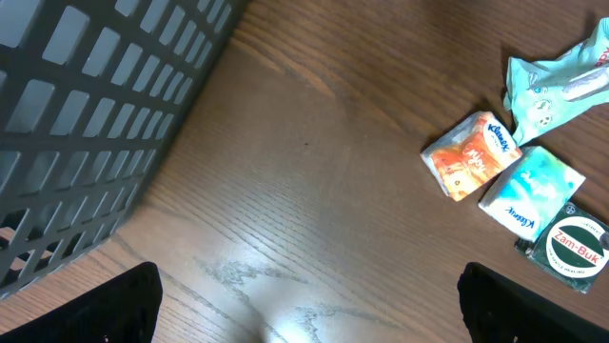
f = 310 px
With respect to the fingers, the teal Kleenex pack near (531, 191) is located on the right.
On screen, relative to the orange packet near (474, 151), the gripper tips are lower.
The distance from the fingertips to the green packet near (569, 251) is 30.3cm.
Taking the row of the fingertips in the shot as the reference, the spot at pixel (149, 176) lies above it.
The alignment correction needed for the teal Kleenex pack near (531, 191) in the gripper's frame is 20.1cm right and 6.3cm down.
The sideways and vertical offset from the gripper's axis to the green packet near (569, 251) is 23.9cm right and 11.4cm down.
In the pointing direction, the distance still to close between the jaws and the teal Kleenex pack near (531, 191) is 16.8cm.
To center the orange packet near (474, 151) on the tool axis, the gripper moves 14.9cm right and 3.1cm down.
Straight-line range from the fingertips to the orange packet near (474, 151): 23.7cm.
